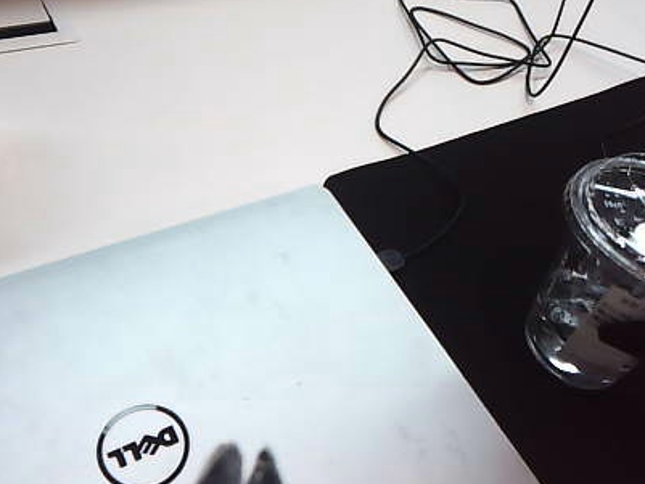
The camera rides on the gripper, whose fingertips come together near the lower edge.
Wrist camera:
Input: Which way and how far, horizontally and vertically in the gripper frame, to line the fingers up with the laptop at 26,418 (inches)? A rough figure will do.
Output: left: 5, down: 7
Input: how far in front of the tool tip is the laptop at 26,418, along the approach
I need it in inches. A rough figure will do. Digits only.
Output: 7
